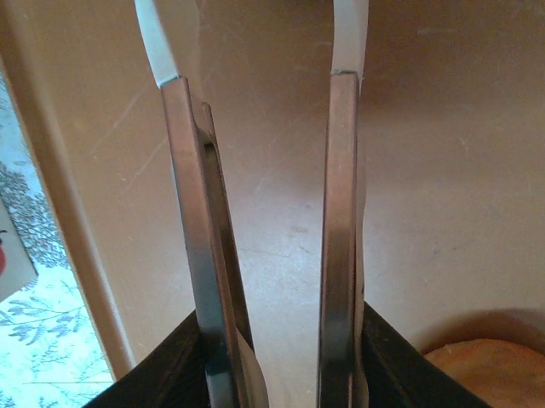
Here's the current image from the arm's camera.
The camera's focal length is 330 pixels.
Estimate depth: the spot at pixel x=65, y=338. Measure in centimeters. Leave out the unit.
22.5

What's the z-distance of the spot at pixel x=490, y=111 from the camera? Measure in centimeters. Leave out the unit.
13.8

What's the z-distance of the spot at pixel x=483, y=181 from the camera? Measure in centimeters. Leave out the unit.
14.7

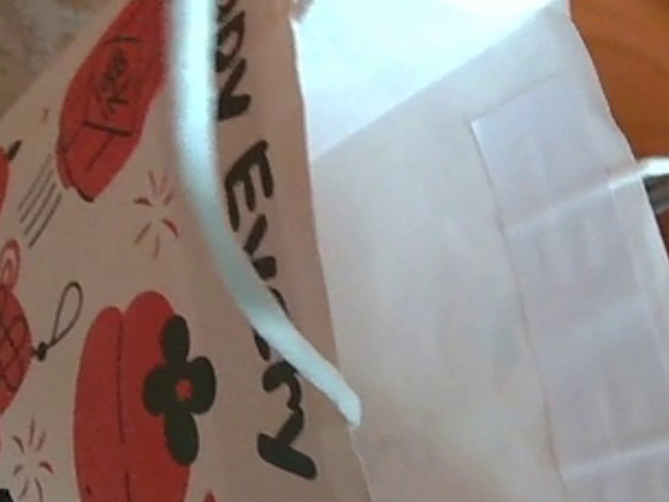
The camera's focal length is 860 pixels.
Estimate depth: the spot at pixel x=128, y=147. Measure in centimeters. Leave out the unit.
21.0

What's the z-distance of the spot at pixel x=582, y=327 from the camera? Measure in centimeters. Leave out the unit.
24.2

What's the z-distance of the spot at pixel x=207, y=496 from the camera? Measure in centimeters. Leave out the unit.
16.5

